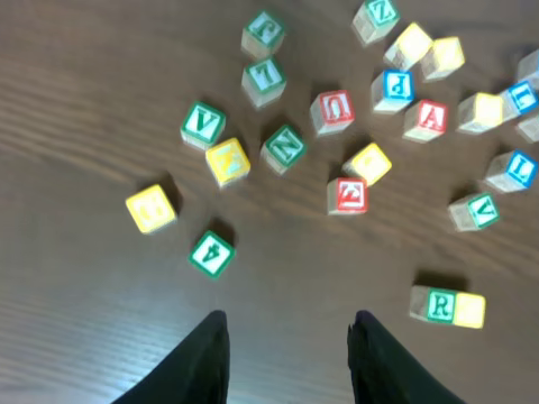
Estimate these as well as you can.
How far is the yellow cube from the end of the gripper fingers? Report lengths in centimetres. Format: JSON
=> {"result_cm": 31.0}
